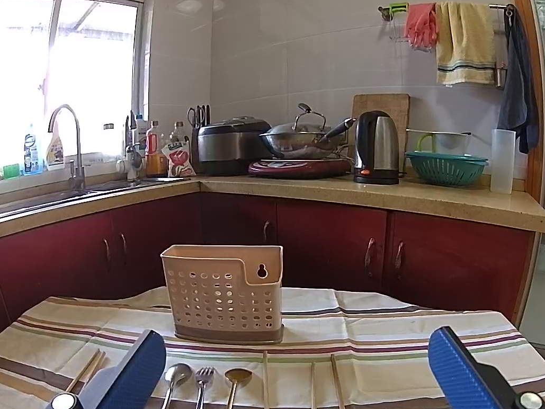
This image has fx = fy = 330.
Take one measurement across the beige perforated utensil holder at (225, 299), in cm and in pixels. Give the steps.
Actual size ≈ 15.8 cm
Edge pixels: (222, 245), (222, 341)
Size in pixels = 341 − 245 = 96 px
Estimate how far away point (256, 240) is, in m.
1.093
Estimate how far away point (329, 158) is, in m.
1.185
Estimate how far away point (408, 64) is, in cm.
116.9
